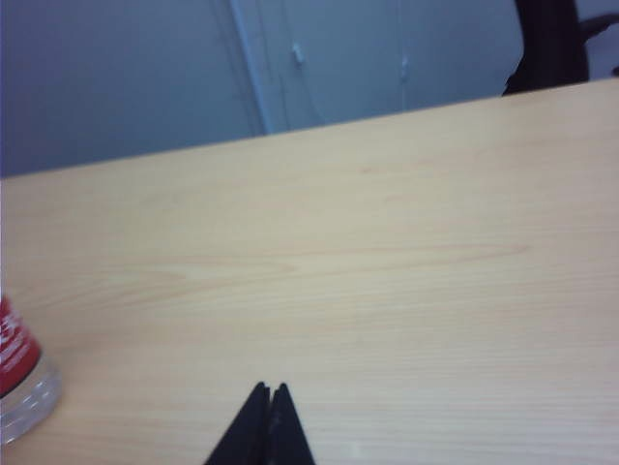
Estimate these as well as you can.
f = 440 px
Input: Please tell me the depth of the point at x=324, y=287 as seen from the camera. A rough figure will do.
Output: 36 cm
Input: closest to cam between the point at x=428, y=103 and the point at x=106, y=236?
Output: the point at x=106, y=236
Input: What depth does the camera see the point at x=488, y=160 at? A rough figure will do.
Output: 49 cm
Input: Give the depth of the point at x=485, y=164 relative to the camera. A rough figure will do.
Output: 49 cm
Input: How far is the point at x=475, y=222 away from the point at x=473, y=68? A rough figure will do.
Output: 145 cm
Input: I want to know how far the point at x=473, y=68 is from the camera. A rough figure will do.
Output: 164 cm
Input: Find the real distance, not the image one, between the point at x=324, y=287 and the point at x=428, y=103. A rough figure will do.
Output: 154 cm
